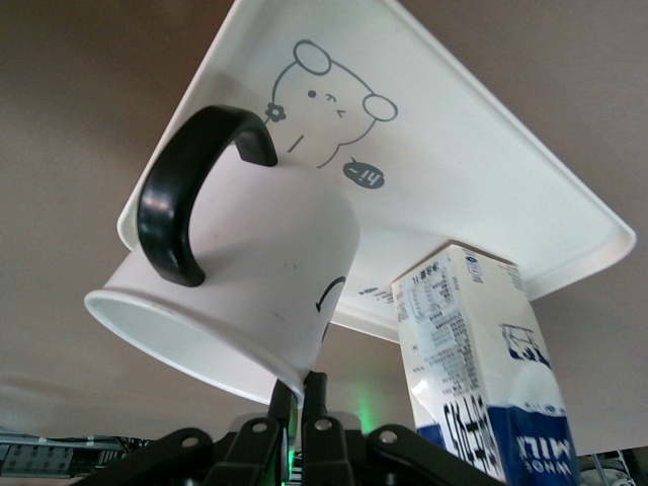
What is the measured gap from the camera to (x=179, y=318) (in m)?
0.126

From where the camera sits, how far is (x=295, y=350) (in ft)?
0.472

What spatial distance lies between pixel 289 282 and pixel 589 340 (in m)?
0.432

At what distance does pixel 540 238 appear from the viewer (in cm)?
27.9

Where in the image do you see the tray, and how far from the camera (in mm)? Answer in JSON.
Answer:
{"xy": [486, 152], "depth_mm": 214}

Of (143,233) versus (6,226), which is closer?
(143,233)

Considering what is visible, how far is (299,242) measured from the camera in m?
0.158

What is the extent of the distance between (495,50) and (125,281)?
17.7 cm

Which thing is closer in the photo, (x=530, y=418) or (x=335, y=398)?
(x=530, y=418)

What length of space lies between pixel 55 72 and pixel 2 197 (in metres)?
0.105

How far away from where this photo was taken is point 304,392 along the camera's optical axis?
143 mm

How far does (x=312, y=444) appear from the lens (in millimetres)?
107

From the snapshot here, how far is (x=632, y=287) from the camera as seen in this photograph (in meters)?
0.344

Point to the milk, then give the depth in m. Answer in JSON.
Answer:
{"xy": [476, 376], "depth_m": 0.225}

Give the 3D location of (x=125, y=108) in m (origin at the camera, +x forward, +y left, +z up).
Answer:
(0.188, 0.098, 0.067)

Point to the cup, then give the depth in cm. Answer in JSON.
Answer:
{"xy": [244, 274], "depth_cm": 14.0}

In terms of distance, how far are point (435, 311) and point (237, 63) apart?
0.196 metres

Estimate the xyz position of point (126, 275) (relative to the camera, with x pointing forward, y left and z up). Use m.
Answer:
(0.132, 0.068, -0.010)

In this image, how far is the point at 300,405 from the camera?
5.96 inches

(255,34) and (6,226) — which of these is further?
(6,226)
